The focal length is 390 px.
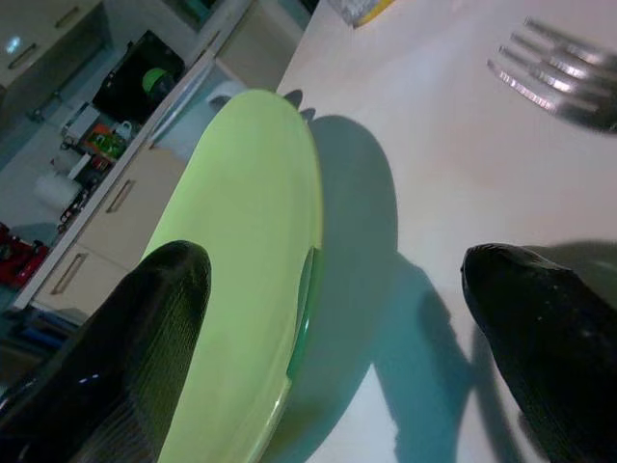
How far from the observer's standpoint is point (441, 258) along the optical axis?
12.2 cm

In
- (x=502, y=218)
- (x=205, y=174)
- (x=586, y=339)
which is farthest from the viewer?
(x=205, y=174)

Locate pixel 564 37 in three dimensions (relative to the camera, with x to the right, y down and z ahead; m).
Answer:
(0.090, -0.067, 0.135)

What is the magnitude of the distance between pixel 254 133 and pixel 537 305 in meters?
0.18

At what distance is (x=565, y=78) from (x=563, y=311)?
0.09 m

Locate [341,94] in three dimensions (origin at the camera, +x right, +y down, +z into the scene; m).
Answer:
(0.024, -0.092, 0.267)

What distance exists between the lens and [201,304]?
9.7cm

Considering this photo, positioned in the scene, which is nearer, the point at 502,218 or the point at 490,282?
the point at 490,282

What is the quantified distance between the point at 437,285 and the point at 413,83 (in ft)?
0.41

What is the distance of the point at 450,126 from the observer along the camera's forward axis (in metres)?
0.15

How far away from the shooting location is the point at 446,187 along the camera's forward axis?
0.453 feet

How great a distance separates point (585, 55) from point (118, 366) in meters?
0.15

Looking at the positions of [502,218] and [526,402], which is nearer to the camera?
[526,402]

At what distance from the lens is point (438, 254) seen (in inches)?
4.88

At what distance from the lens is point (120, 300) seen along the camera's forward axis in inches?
2.74

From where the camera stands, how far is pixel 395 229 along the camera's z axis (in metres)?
0.14

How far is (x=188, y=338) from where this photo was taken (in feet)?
0.29

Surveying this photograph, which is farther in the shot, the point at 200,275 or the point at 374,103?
the point at 374,103

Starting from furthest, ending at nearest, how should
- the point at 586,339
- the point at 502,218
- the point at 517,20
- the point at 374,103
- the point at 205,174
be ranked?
the point at 205,174
the point at 374,103
the point at 517,20
the point at 502,218
the point at 586,339

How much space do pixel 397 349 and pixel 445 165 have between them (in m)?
0.07

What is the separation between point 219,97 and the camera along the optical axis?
271mm

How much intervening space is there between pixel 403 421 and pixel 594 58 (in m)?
0.12

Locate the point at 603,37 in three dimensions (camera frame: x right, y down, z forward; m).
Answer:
(0.094, -0.061, 0.122)
